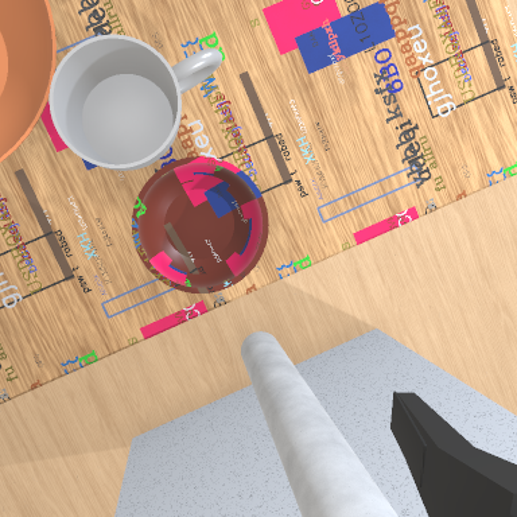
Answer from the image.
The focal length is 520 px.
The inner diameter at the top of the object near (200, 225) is 8.4 cm.
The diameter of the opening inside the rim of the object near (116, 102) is 7.4 cm.
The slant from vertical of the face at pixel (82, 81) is 5 degrees.
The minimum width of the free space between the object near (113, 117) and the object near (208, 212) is 0.6 cm.
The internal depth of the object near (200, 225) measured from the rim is 3.3 cm.
